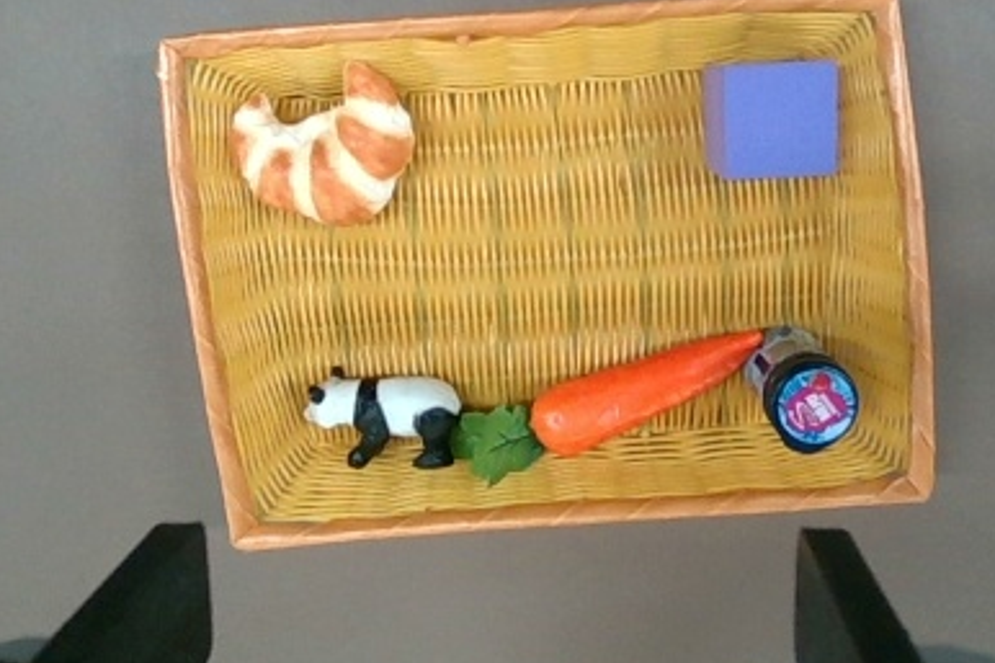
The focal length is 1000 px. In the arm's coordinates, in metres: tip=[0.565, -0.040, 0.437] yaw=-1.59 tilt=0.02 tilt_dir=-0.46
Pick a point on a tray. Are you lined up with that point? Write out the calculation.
Tray: at (529, 19)
Going straight down, the gripper lands at: (542, 264)
Error right in the image ≈ -0.003 m
Error up in the image ≈ 0.138 m
Image right, in the arm's axes = (cos(yaw), sin(yaw)) = (cos(-1.59), sin(-1.59)) = (-0.019, -1.000)
Image up, in the arm's axes = (-sin(yaw), cos(yaw)) = (1.000, -0.019)
Move = error right × image right + error up × image up = -0.003 × (-0.019, -1.000) + 0.138 × (1.000, -0.019) = (0.138, 0.000) m
Target = tip + move = (0.565, -0.040) + (0.138, 0.000) = (0.703, -0.040) m
Length of the move = √(0.138² + 0.000²) = 0.138 m
Lined up (within 0.02 m)? 0.138 ≥ 0.02, so no
